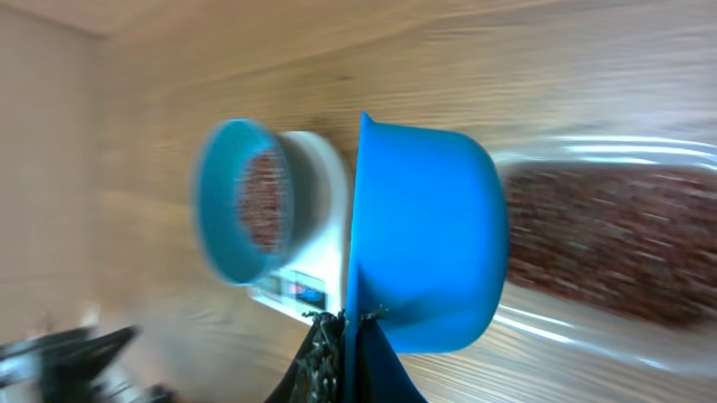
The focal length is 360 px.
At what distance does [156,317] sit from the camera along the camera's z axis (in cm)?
71.3

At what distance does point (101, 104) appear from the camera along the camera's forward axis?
90.2 cm

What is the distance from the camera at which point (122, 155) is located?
814mm

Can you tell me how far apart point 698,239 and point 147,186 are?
812mm

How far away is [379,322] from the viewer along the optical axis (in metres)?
0.104

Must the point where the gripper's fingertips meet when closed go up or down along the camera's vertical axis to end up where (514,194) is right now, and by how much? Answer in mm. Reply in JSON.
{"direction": "up", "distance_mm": 39}

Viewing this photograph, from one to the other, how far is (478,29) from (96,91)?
0.992 meters

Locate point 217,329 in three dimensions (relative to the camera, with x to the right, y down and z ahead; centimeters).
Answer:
(-21.7, 20.5, 57.2)

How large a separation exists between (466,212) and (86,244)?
1.128m

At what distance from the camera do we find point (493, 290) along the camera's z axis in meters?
0.108

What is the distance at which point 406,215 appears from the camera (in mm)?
103

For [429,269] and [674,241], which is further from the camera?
[674,241]

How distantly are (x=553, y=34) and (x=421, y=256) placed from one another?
0.257m

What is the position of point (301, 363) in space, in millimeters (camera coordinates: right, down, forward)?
(-10, 29, 65)

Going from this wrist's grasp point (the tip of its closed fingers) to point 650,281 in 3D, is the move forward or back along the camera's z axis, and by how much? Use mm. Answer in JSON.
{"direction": "forward", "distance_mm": 116}

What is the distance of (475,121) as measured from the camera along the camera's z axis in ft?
1.020

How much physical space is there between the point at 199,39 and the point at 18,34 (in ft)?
1.660

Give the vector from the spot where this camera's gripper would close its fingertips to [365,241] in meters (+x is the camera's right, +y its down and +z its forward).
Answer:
(0.003, -0.023, 0.005)

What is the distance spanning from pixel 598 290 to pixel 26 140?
110.4cm

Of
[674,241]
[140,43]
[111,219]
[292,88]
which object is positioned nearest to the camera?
[674,241]

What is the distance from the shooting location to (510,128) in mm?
293

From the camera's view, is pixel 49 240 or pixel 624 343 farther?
pixel 49 240

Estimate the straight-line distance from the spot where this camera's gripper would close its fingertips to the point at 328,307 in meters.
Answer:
0.314

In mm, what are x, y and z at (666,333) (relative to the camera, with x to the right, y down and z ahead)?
(202, 87, 234)

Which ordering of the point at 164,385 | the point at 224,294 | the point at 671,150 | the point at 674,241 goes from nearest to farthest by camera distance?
1. the point at 674,241
2. the point at 671,150
3. the point at 224,294
4. the point at 164,385

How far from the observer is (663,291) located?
207mm

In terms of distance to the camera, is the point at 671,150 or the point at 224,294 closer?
the point at 671,150
